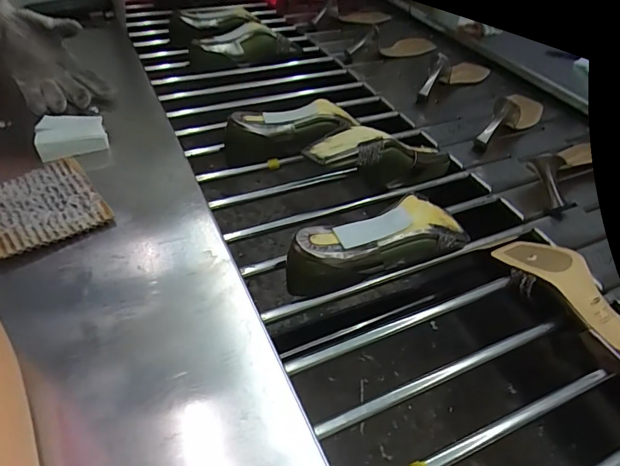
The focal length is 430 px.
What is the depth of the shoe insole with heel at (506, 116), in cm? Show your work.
Endpoints: (473, 143), (543, 105)
Actual size ≈ 13.4 cm
Size in the image = √((543 - 473)² + (143 - 105)²) = 80 px
Depth = focal length × actual size / size in the image = 430 × 13.4 / 80 = 72.0 cm
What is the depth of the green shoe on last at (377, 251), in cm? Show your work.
Endpoints: (285, 278), (460, 225)
Actual size ≈ 21.2 cm
Size in the image = √((460 - 285)² + (278 - 225)²) = 183 px
Depth = focal length × actual size / size in the image = 430 × 21.2 / 183 = 49.8 cm
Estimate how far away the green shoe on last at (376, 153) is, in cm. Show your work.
Endpoints: (302, 151), (449, 165)
Actual size ≈ 20.9 cm
Size in the image = √((449 - 302)² + (165 - 151)²) = 148 px
Depth = focal length × actual size / size in the image = 430 × 20.9 / 148 = 60.7 cm
